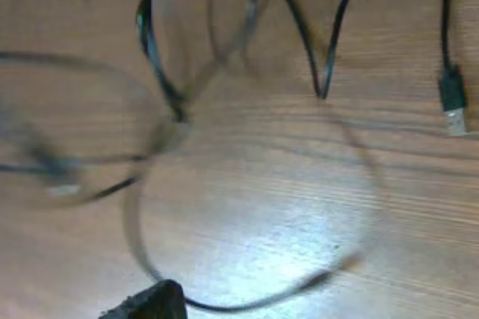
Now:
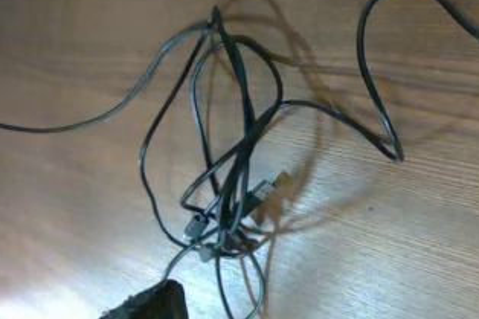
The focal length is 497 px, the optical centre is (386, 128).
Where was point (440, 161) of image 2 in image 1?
[394, 196]
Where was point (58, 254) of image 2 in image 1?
[42, 316]
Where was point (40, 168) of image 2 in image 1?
[20, 231]
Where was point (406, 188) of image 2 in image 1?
[366, 224]
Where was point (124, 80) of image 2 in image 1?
[96, 138]
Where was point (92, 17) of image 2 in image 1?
[62, 80]
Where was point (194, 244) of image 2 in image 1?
hidden
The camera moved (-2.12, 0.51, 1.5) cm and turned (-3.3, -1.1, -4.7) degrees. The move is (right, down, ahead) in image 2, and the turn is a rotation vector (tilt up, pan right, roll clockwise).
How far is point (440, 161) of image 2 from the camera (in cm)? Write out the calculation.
Same point in image 1: (394, 196)
Lens distortion: small
Corrected for the turn = (394, 196) rotated by (3.3, 1.1, 4.7) degrees = (399, 168)
Shift in x = 399 - 440 = -41 px
Pixels from centre = 399 - 386 = 13 px
Depth = (focal length * move right - pixels from centre * move ahead) / shift = (497 * (-2.12) - 13 * 1.5) / (-41) = (-1053.64 - 19.5) / (-41) = -1073.14 / (-41) = 26.2 cm
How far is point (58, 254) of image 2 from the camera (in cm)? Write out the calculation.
Same point in image 1: (42, 316)
Lens distortion: too large to triangulate
Depth ~ 57.6 cm
